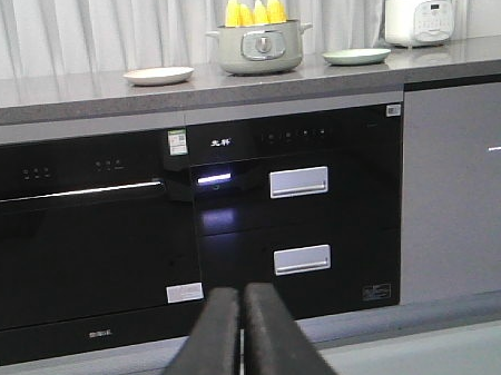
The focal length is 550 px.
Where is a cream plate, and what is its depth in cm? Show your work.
Location: (158, 75)
Edges: (127, 79), (193, 74)
Apparent size = √((193 − 127)² + (79 − 74)²) = 66 px
Physical size ≈ 17.5 cm
Distance from the camera = focal length × physical size ÷ apparent size = 550 × 17.5 ÷ 66 = 145.8 cm
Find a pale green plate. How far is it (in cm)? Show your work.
Location: (355, 56)
Edges: (324, 59), (389, 55)
Apparent size = √((389 − 324)² + (59 − 55)²) = 65 px
Physical size ≈ 18.0 cm
Distance from the camera = focal length × physical size ÷ apparent size = 550 × 18.0 ÷ 65 = 152.3 cm
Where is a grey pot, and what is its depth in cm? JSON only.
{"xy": [258, 49], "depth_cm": 145.8}
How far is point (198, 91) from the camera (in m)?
1.364
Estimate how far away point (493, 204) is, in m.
1.608
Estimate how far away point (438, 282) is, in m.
1.672
